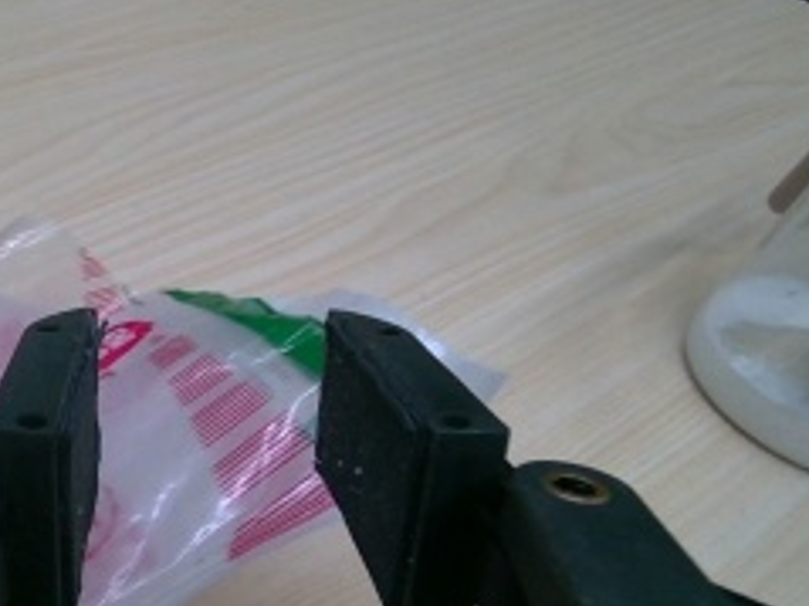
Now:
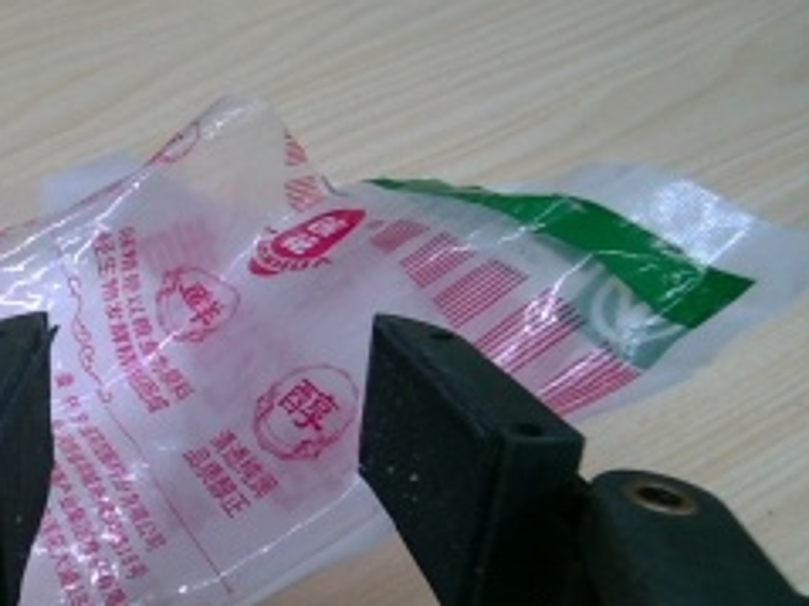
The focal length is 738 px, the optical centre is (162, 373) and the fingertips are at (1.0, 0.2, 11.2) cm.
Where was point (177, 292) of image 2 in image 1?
out of view
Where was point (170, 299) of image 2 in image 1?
out of view
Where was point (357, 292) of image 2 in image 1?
[132, 407]
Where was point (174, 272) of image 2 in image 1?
out of view
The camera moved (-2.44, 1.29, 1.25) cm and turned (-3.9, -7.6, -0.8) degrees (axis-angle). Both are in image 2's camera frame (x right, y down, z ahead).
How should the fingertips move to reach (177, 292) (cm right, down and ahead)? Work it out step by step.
Same point in image 1: out of view, so can't triangulate
Depth by eye ≈ 16.5 cm
Right of the camera = (x - centre x) * depth / focal length = (177 - 162) * 16.5 / 738 = 0.3 cm
Down from the camera = (y - centre y) * depth / focal length = (292 - 373) * 16.5 / 738 = -1.8 cm
Offset = (right, down, depth) - fingertips = (0.3, -1.8, 16.5) - (1.0, 0.2, 11.2) = (-0.7, -2.0, 5.3) cm
Would closing now pinch that exact spot? no
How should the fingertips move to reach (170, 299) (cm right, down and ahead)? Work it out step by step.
Same point in image 1: out of view, so can't triangulate
Depth by eye ≈ 16.5 cm
Right of the camera = (x - centre x) * depth / focal length = (170 - 162) * 16.5 / 738 = 0.2 cm
Down from the camera = (y - centre y) * depth / focal length = (299 - 373) * 16.5 / 738 = -1.7 cm
Offset = (right, down, depth) - fingertips = (0.2, -1.7, 16.5) - (1.0, 0.2, 11.2) = (-0.8, -1.9, 5.3) cm
Would closing now pinch that exact spot? no
